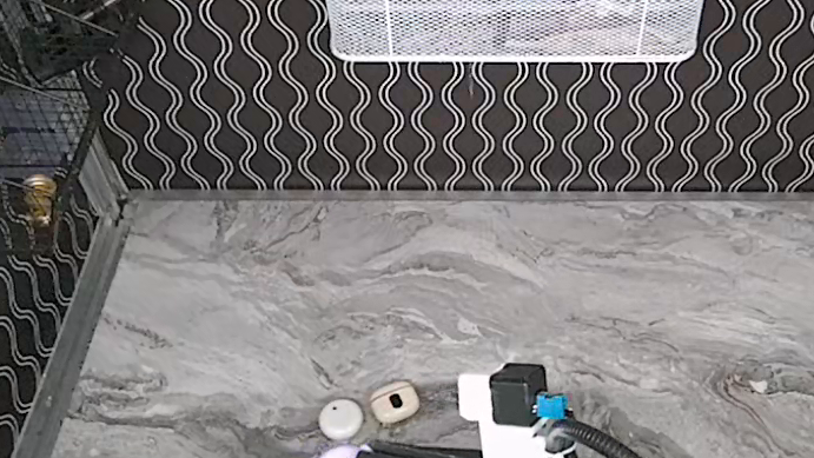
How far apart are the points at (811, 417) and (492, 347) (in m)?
0.378
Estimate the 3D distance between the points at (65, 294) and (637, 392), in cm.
75.2
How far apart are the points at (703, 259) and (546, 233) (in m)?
0.212
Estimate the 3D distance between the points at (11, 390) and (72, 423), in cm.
9.5
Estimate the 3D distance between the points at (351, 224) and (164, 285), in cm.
25.6
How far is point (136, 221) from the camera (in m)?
1.206
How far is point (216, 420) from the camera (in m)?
1.008
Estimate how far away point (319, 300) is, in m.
1.120
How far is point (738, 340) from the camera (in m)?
1.085
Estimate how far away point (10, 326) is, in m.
1.022
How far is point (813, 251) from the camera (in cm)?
117.4
